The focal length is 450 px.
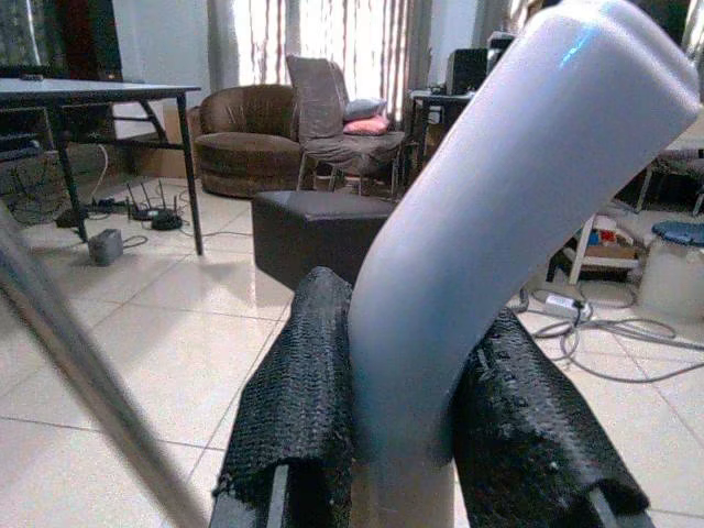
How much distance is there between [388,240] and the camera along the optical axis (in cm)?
6.9

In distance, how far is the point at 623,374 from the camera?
43.91 inches

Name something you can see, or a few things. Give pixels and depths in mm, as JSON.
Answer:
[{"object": "pale grey dustpan handle", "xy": [495, 219], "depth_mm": 60}]

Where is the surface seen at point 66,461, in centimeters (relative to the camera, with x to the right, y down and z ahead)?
(-53.2, 37.4, 82.7)

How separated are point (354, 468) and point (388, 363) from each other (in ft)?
0.070

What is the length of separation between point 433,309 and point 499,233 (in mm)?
14

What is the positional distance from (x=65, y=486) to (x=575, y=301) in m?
1.369

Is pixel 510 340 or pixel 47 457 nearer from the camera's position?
pixel 510 340

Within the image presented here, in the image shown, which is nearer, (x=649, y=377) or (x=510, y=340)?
(x=510, y=340)

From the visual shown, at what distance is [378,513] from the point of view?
7.7 cm

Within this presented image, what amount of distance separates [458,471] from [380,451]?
1.2 centimetres

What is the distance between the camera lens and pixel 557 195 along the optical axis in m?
0.059

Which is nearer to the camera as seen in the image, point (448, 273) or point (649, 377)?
point (448, 273)

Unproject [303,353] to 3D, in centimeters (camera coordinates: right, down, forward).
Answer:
(-0.7, 1.3, 6.4)

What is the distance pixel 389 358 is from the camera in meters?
0.066

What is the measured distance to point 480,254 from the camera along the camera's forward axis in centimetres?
6.1

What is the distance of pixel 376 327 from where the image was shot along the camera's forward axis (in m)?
0.067

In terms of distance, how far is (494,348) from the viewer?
2.73 inches
